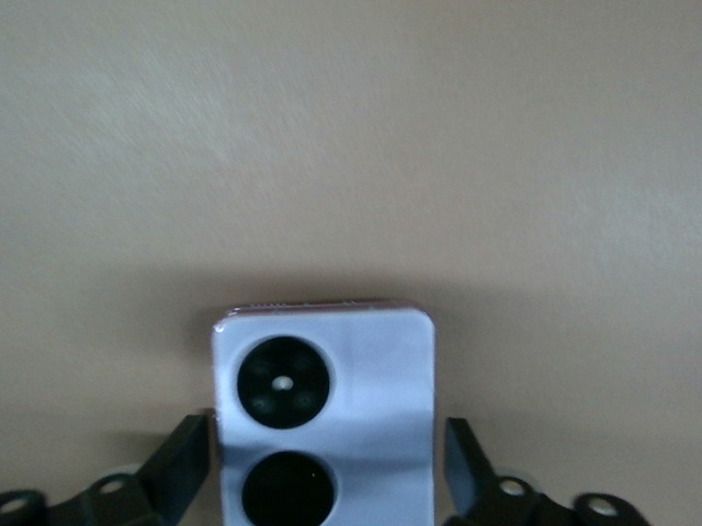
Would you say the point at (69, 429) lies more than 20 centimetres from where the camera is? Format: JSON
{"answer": false}
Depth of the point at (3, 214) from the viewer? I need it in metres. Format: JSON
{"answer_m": 0.136}
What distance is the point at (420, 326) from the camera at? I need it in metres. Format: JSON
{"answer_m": 0.132}
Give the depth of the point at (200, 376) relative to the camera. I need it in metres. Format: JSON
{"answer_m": 0.148}
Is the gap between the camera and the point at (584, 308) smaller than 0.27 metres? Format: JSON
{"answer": true}
